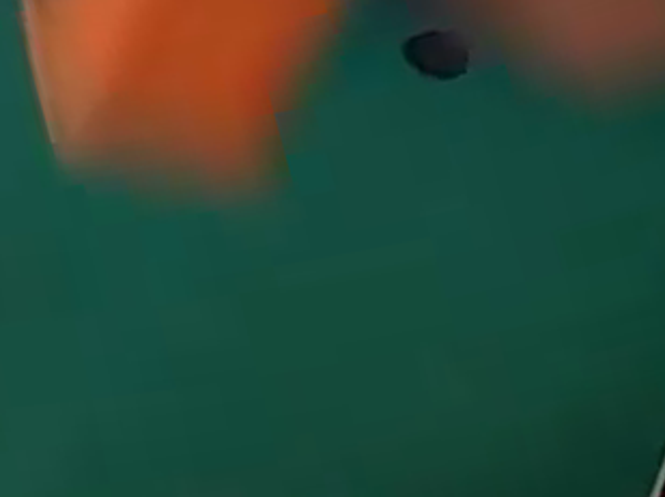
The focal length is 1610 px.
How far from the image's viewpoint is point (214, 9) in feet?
0.75

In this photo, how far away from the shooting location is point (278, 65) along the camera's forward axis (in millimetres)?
239

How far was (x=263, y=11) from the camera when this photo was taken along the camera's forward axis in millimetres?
231

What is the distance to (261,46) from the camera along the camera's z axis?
236 mm

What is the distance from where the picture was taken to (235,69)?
0.24 meters
